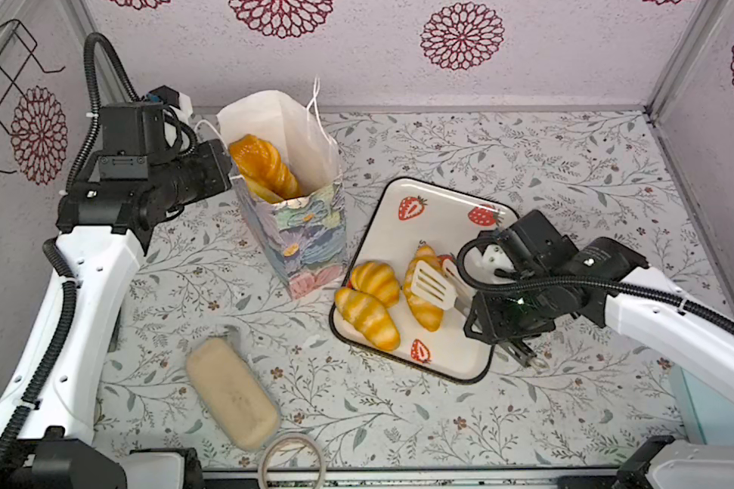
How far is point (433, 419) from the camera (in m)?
0.838
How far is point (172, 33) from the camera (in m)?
1.125
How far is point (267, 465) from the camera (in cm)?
78.8
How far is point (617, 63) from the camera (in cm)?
119.9
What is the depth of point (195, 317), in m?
0.941
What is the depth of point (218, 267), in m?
0.998
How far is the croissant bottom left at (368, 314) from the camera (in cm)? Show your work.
Edge pixels: (337, 290), (400, 338)
Physical size ≈ 12.5 cm
Apparent size = √((400 − 337)² + (338 − 290)²) = 79 px
Focal length ≈ 560 px
Depth = focal length × physical size / apparent size = 560 × 12.5 / 79 = 88.6 cm
